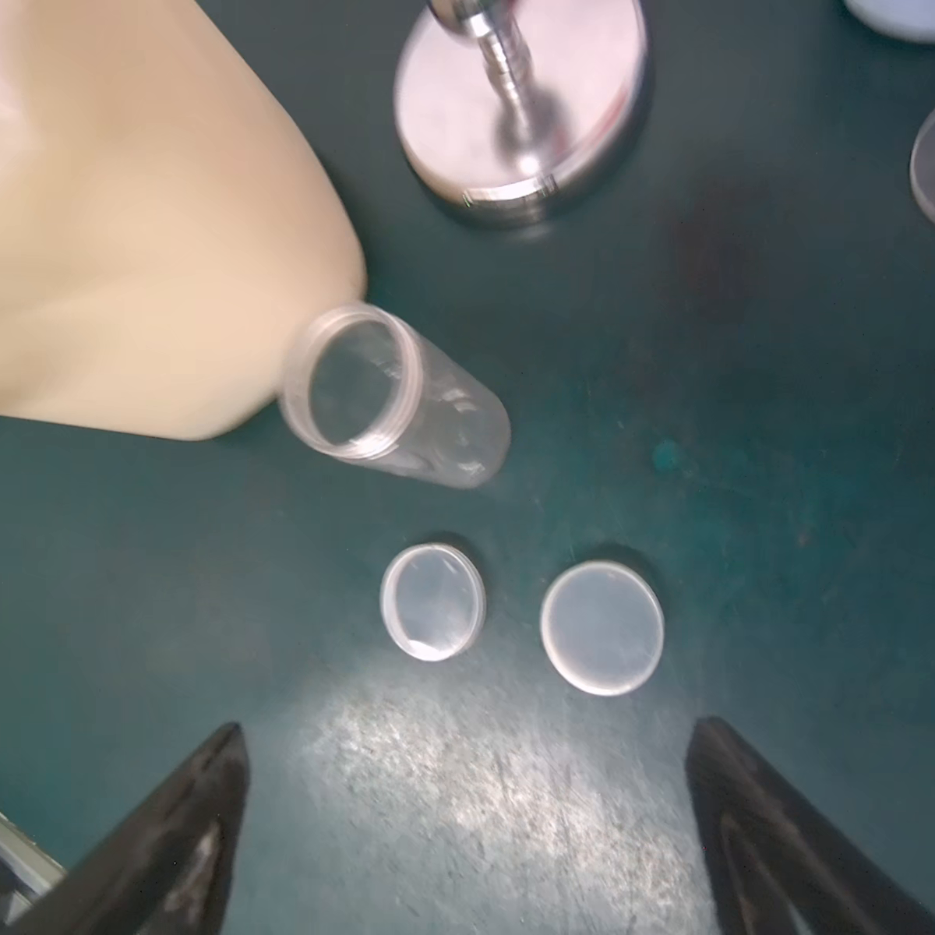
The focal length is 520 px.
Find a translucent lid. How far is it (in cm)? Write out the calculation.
Location: (603, 615)
Edge pixels: (541, 628), (663, 628)
Size in pixels = 663 - 541 = 122 px
True size ≈ 5.6 cm
Distance = focal length × true size / size in pixels = 520 × 5.6 / 122 = 23.9 cm
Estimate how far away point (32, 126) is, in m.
0.14
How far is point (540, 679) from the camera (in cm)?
26.2
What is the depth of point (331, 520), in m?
0.32
